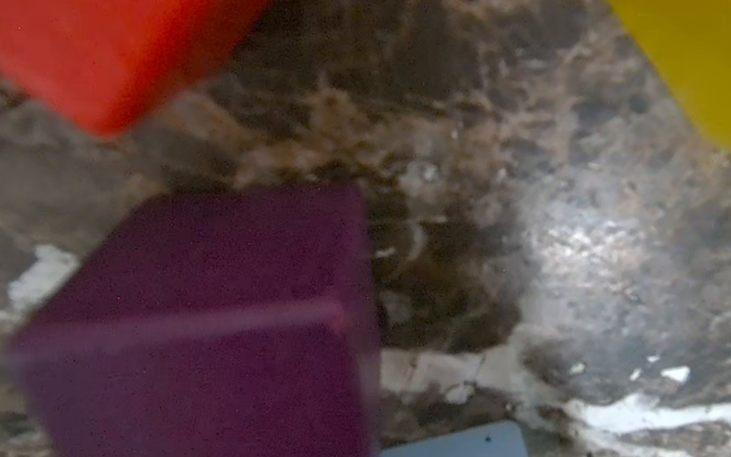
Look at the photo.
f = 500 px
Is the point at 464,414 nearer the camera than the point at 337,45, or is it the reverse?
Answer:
point at 337,45
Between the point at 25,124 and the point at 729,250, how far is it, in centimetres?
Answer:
10.4
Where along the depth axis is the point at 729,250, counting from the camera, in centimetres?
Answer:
7.4
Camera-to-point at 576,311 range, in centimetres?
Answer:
8.1
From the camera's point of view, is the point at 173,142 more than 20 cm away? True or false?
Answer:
false
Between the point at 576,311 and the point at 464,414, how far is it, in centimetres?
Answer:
2.8
